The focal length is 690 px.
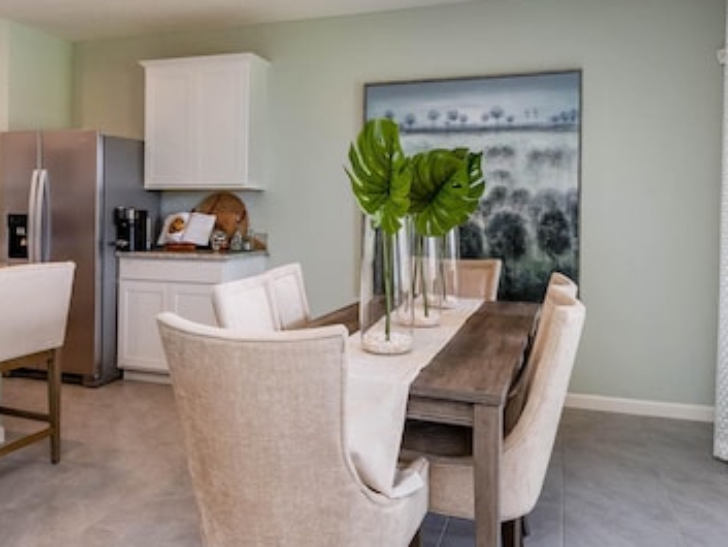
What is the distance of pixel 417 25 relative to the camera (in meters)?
4.89

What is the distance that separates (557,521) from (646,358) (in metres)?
2.03

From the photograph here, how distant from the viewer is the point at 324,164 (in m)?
5.09

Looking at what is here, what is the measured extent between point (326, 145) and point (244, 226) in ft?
2.86

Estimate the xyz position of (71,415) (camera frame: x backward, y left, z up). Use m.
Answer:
(-4.09, 1.78, -0.87)

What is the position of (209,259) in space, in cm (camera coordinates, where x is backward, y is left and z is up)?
(-479, 108, 10)

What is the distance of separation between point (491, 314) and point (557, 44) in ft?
8.07

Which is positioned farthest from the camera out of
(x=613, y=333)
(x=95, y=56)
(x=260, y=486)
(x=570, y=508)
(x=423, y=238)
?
(x=95, y=56)

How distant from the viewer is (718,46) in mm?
4309

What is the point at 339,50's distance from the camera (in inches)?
199

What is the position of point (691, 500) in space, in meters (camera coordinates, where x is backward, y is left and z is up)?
(-3.00, -1.39, -0.97)

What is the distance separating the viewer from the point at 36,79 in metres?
5.38

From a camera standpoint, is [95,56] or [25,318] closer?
[25,318]

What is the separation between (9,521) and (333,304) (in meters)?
2.85

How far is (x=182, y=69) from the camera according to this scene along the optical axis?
5126mm

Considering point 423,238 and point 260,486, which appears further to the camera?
point 423,238

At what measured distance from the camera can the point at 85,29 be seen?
17.8 ft

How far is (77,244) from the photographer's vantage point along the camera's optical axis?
15.9 feet

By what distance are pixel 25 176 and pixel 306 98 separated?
2.10 meters

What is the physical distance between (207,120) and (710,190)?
3361mm

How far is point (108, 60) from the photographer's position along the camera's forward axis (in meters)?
5.66

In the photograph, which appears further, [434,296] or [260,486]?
[434,296]

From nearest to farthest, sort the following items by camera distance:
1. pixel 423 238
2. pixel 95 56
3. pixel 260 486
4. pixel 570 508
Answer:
pixel 260 486 → pixel 423 238 → pixel 570 508 → pixel 95 56
